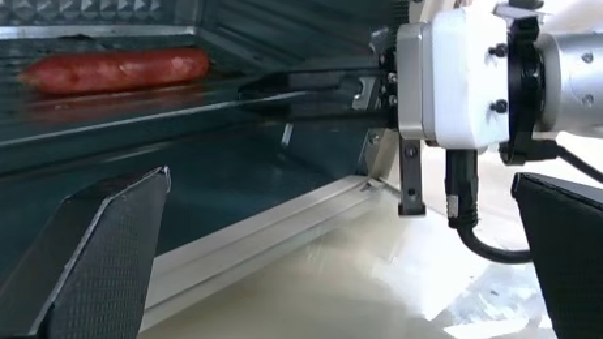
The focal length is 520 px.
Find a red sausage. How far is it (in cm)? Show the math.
Location: (111, 71)
Edges: (20, 77), (209, 68)
Span in the image = sqrt((209 - 20)^2 + (77 - 68)^2) = 189 px
True span ≈ 11.6 cm
Depth = focal length * true span / span in the image = 520 * 11.6 / 189 = 31.9 cm
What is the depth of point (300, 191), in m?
0.361
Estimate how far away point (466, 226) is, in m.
0.245
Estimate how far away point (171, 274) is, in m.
0.242
